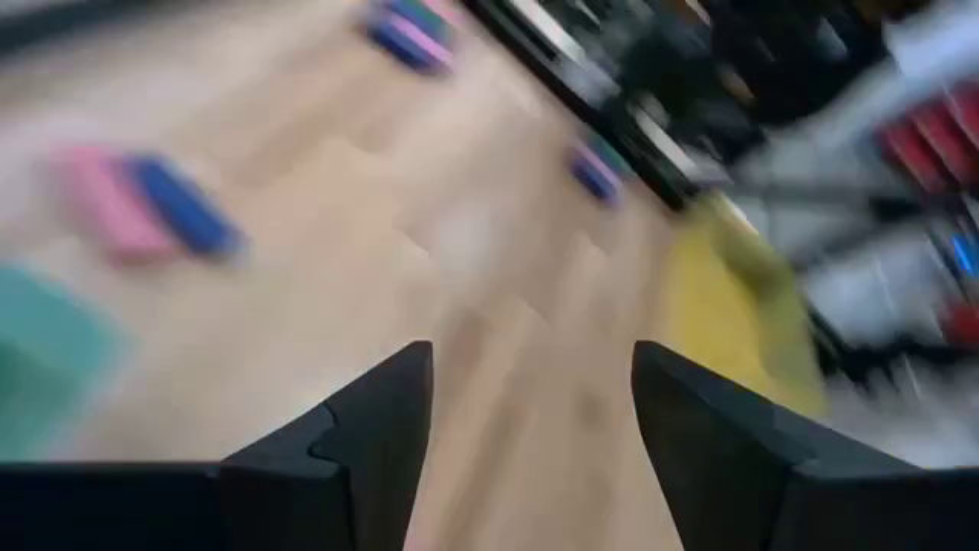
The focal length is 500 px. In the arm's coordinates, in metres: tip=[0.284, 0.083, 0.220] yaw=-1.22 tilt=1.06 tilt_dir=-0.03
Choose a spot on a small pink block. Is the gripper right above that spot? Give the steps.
Small pink block: at (127, 227)
Spot straight below the gripper: (284, 513)
Offset right in the image ~ -0.122 m
Offset up in the image ~ 0.135 m
Image right, in the arm's axes = (cos(yaw), sin(yaw)) = (cos(-1.22), sin(-1.22)) = (0.344, -0.939)
Image up, in the arm's axes = (-sin(yaw), cos(yaw)) = (0.939, 0.344)
Move = offset right * image right + offset up * image up = -0.122 * (0.344, -0.939) + 0.135 * (0.939, 0.344) = (0.085, 0.161) m
Goal = tip + move = (0.284, 0.083) + (0.085, 0.161) = (0.369, 0.244) m
Length of the move = sqrt(0.085**2 + 0.161**2) = 0.182 m
Lined up (within 0.02 m)? 0.182 >= 0.02, so no
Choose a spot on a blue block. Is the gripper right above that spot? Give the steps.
Blue block: at (191, 216)
Spot straight below the gripper: (284, 513)
Offset right in the image ~ -0.095 m
Offset up in the image ~ 0.156 m
Image right, in the arm's axes = (cos(yaw), sin(yaw)) = (cos(-1.22), sin(-1.22)) = (0.344, -0.939)
Image up, in the arm's axes = (-sin(yaw), cos(yaw)) = (0.939, 0.344)
Move = offset right * image right + offset up * image up = -0.095 * (0.344, -0.939) + 0.156 * (0.939, 0.344) = (0.114, 0.143) m
Goal = tip + move = (0.284, 0.083) + (0.114, 0.143) = (0.398, 0.226) m
Length of the move = sqrt(0.114**2 + 0.143**2) = 0.183 m
Lined up (within 0.02 m)? 0.183 >= 0.02, so no
